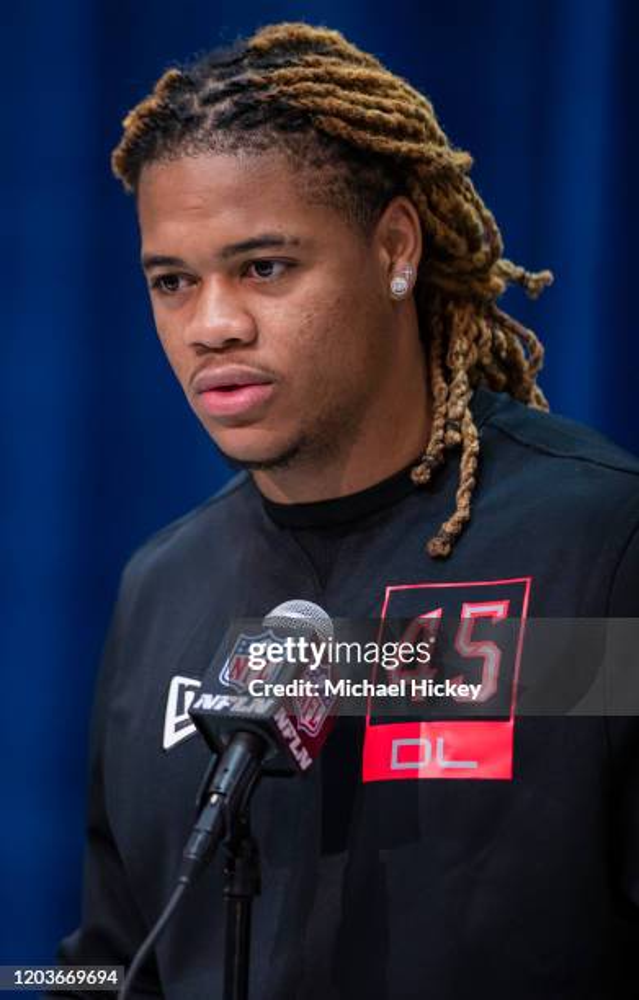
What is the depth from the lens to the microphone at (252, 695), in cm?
338.2
